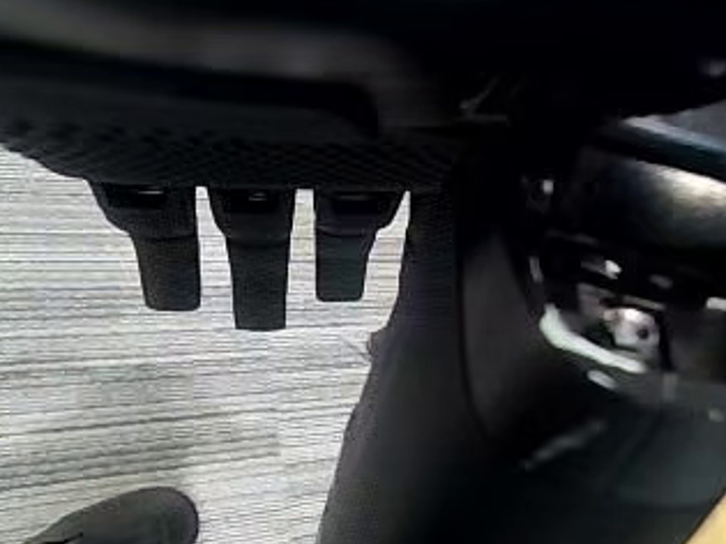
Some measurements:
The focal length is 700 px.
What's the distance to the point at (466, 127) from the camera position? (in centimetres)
It's about 6.7 centimetres away.
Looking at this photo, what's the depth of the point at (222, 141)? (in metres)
About 0.071 metres.
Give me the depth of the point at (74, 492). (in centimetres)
53.5 centimetres or so.
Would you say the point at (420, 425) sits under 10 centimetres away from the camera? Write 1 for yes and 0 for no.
1
